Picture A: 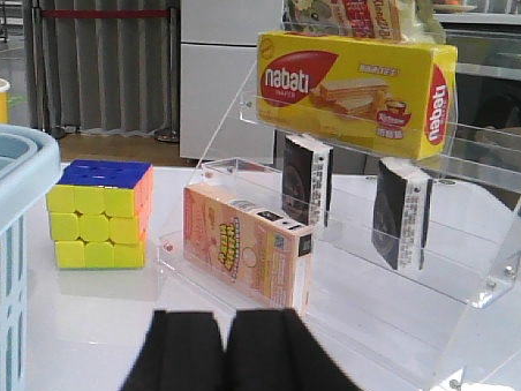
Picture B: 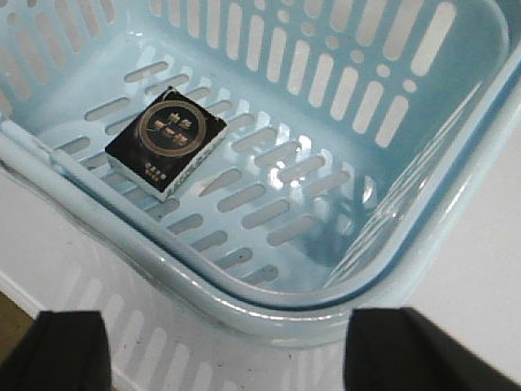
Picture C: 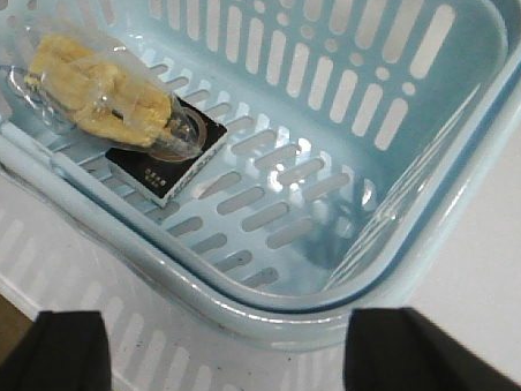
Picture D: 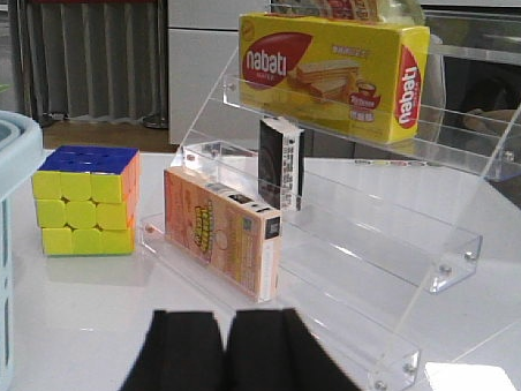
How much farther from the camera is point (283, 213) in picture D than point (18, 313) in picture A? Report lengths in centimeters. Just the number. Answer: 16.6
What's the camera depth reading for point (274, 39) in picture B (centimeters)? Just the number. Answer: 40.2
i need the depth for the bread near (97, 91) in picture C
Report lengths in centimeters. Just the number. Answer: 37.0
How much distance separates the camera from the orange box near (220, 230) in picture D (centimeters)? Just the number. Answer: 52.3
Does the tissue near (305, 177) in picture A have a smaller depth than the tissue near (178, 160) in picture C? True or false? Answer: false
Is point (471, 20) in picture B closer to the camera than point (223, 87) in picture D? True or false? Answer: true
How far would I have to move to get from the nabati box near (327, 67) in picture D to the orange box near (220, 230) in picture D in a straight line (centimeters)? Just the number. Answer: 17.4
